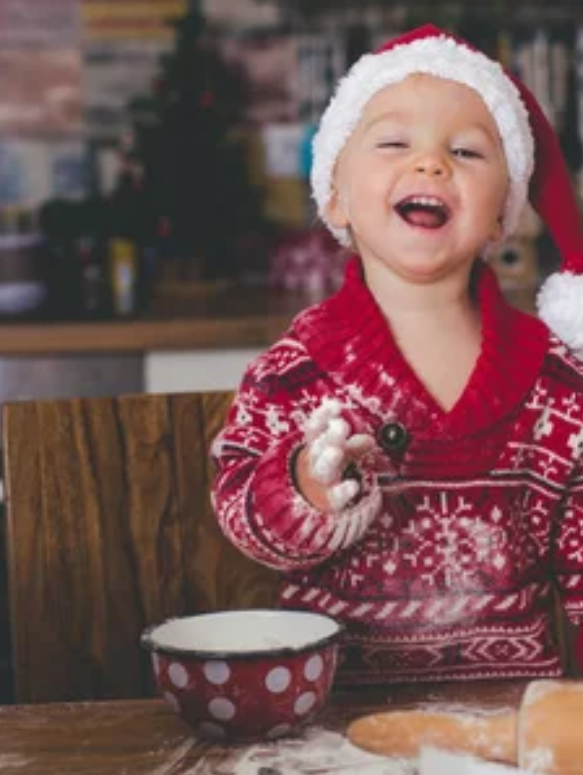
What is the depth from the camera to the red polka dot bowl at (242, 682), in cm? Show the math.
Edge pixels: (142, 645), (340, 645)
Real size across the view ≈ 10.3 cm
Apparent size = 340 − 142 = 198 px
Focal length ≈ 1910 px
Distance from the camera = focal length × real size ÷ apparent size = 1910 × 10.3 ÷ 198 = 99.4 cm
